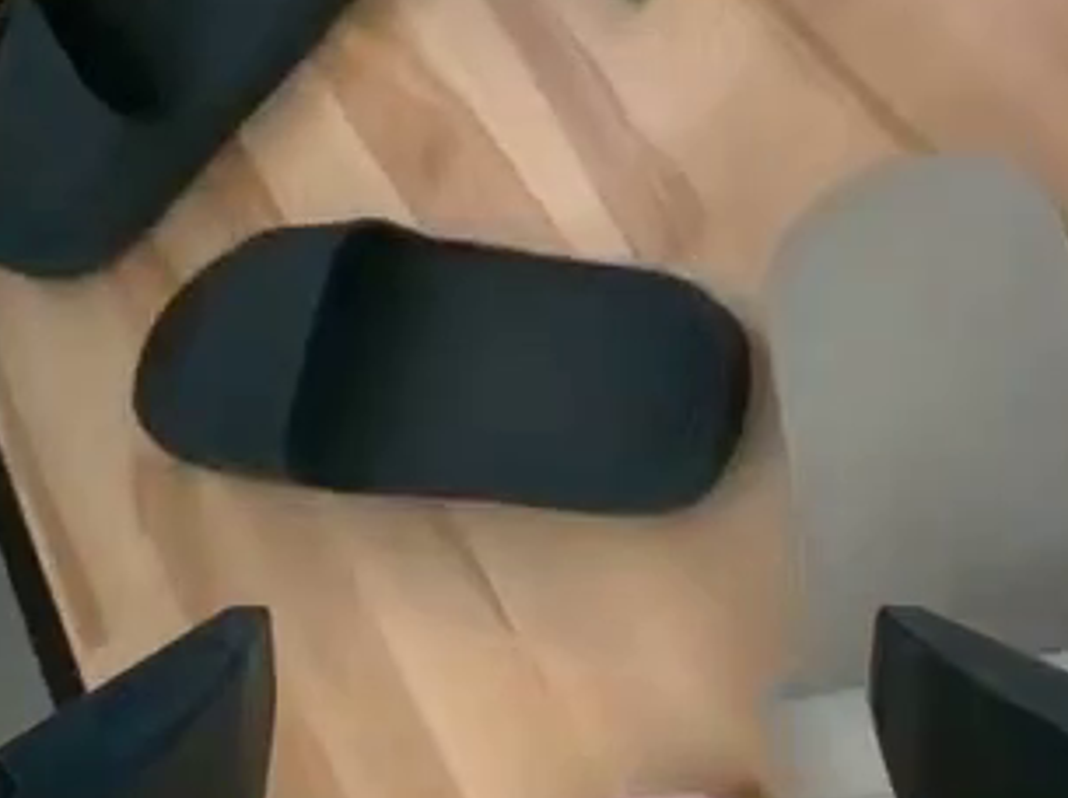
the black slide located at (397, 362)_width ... 8.4 cm.
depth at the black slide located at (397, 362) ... 38.3 cm.
